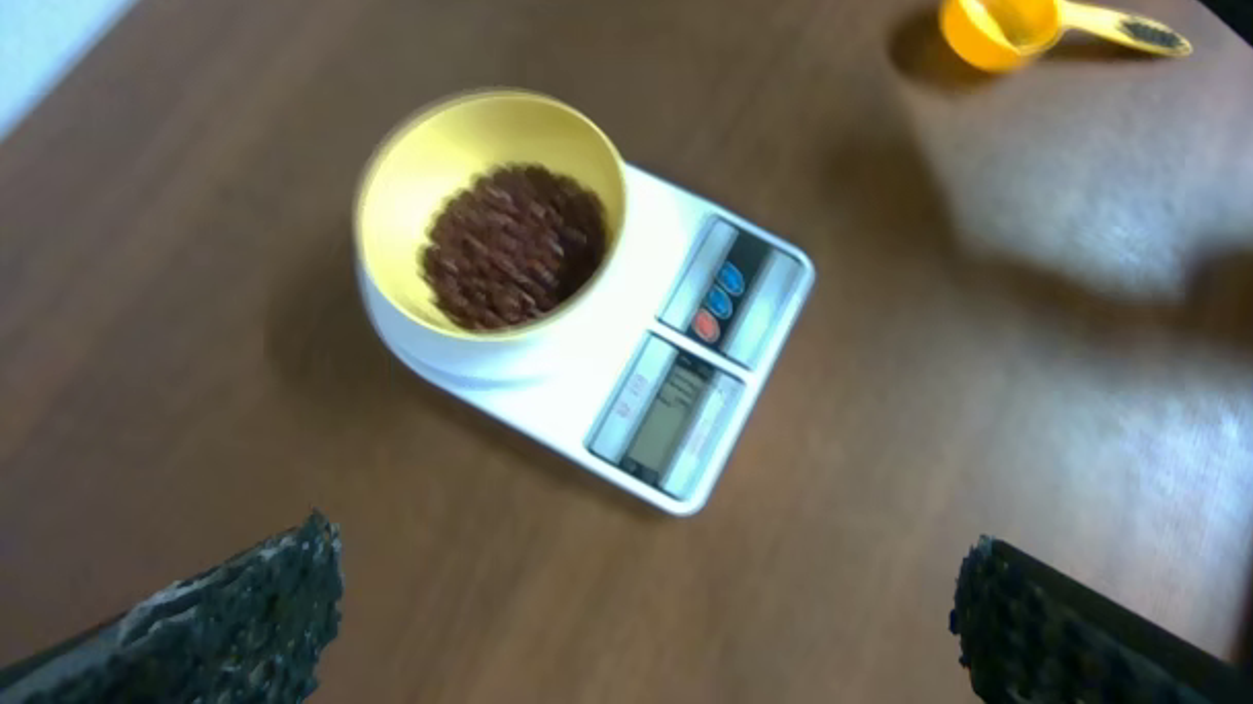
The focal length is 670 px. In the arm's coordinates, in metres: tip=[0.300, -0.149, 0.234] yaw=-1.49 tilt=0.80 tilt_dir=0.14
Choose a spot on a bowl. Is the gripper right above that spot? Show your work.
Bowl: at (486, 128)
Where the gripper would land: (687, 570)
Gap right in the image ≈ -0.094 m
Gap up in the image ≈ 0.201 m
Image right, in the arm's axes = (cos(yaw), sin(yaw)) = (cos(-1.49), sin(-1.49)) = (0.081, -0.997)
Image up, in the arm's axes = (-sin(yaw), cos(yaw)) = (0.997, 0.081)
Move = gap right · image right + gap up · image up = -0.094 · (0.081, -0.997) + 0.201 · (0.997, 0.081) = (0.193, 0.110) m
Target = tip + move = (0.300, -0.149) + (0.193, 0.110) = (0.493, -0.039) m
Distance to move = √(0.193² + 0.110²) = 0.222 m
Lined up (within 0.02 m)? 0.222 ≥ 0.02, so no
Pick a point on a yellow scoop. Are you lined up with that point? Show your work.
Yellow scoop: at (1009, 17)
Where the gripper would land: (687, 570)
Gap right in the image ≈ 0.202 m
Gap up in the image ≈ 0.322 m
Image right, in the arm's axes = (cos(yaw), sin(yaw)) = (cos(-1.49), sin(-1.49)) = (0.081, -0.997)
Image up, in the arm's axes = (-sin(yaw), cos(yaw)) = (0.997, 0.081)
Move = gap right · image right + gap up · image up = 0.202 · (0.081, -0.997) + 0.322 · (0.997, 0.081) = (0.337, -0.175) m
Target = tip + move = (0.300, -0.149) + (0.337, -0.175) = (0.637, -0.324) m
Distance to move = √(0.337² + (-0.175)²) = 0.380 m
Lined up (within 0.02 m)? 0.380 ≥ 0.02, so no
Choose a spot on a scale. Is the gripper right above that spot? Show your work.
Scale: at (628, 388)
Where the gripper would land: (687, 570)
Gap right in the image ≈ -0.027 m
Gap up in the image ≈ 0.084 m
Image right, in the arm's axes = (cos(yaw), sin(yaw)) = (cos(-1.49), sin(-1.49)) = (0.081, -0.997)
Image up, in the arm's axes = (-sin(yaw), cos(yaw)) = (0.997, 0.081)
Move = gap right · image right + gap up · image up = -0.027 · (0.081, -0.997) + 0.084 · (0.997, 0.081) = (0.082, 0.034) m
Target = tip + move = (0.300, -0.149) + (0.082, 0.034) = (0.382, -0.115) m
Distance to move = √(0.082² + 0.034²) = 0.089 m
Lined up (within 0.02 m)? 0.089 ≥ 0.02, so no
